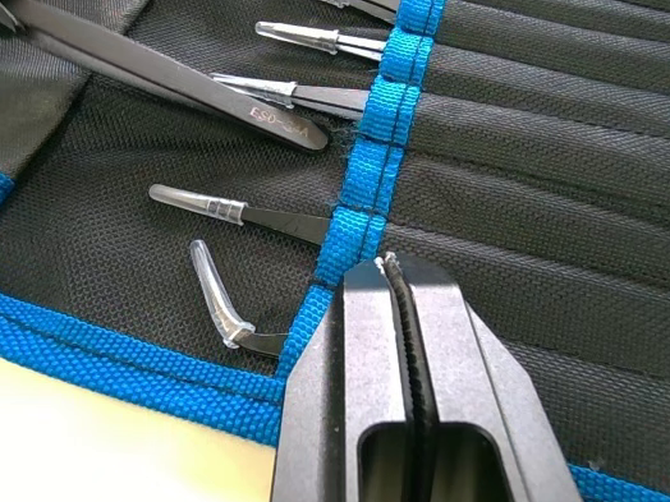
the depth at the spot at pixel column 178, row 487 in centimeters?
It's about 9.9 centimetres away.
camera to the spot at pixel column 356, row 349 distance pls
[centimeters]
About 6.6 centimetres.
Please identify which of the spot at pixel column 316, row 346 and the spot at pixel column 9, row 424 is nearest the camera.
The spot at pixel column 316, row 346 is the nearer one.
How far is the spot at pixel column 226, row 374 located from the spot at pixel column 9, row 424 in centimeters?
~4.6 centimetres
